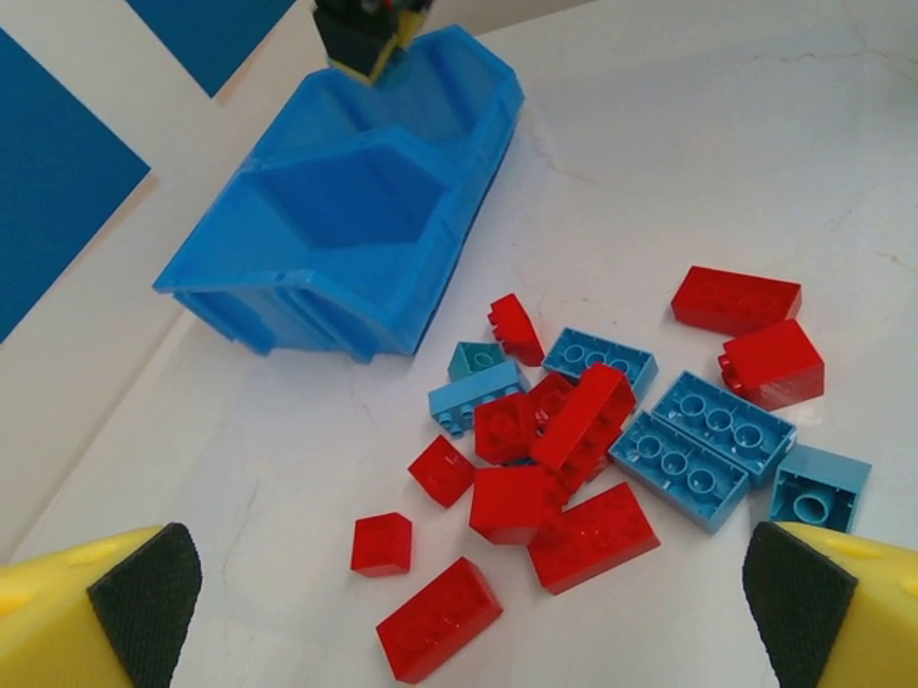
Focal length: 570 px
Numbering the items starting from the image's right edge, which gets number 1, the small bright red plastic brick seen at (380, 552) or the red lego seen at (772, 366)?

The red lego

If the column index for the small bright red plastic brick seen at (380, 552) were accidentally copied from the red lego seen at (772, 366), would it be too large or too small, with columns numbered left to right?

Too large

